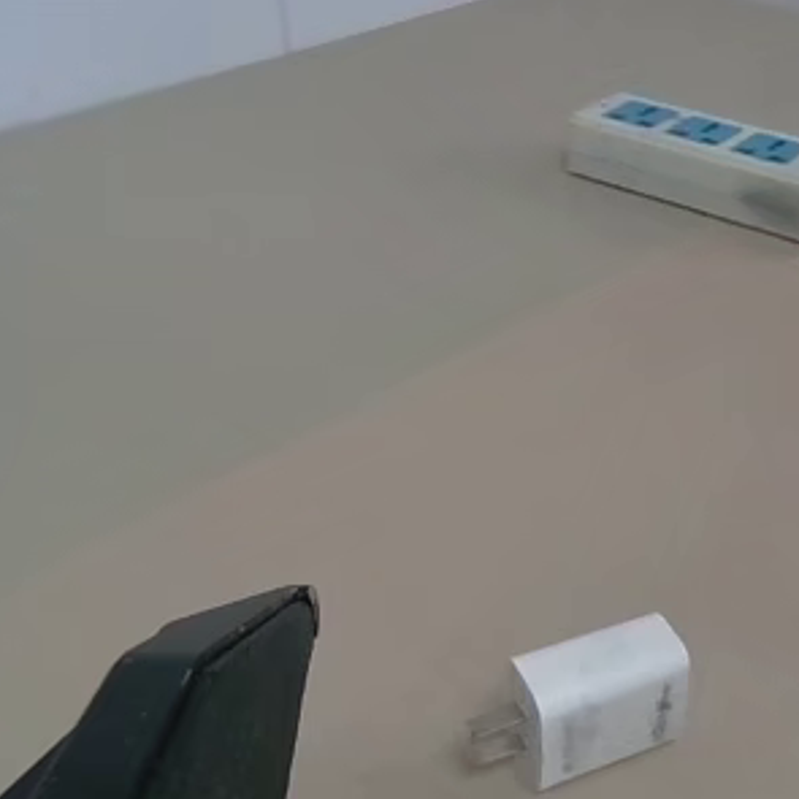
Starting your eye at the power strip in the image and moving it to the white charger, does your gaze move left or right? -> left
To stack the power strip on top of the white charger, which way across the picture must the power strip be moved, right or left? -> left
